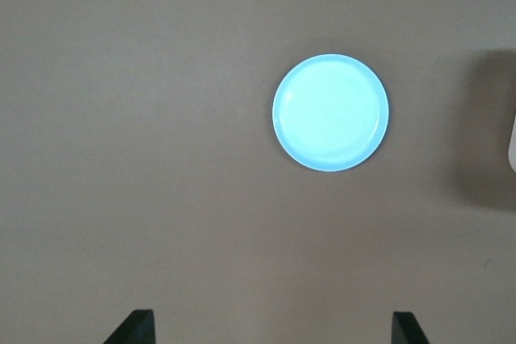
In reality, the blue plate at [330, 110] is 0.18 m wide.
